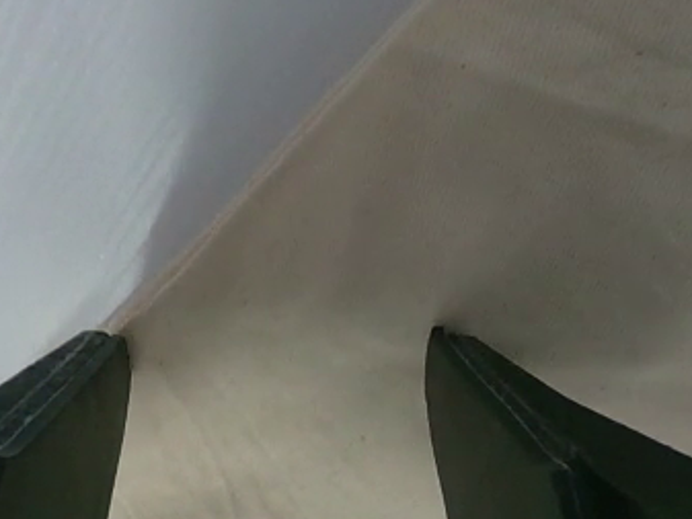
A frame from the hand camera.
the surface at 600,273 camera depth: 13.9 cm
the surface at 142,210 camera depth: 14.6 cm
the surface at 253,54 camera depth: 13.0 cm
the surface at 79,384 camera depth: 11.6 cm
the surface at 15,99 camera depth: 14.3 cm
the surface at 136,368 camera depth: 15.9 cm
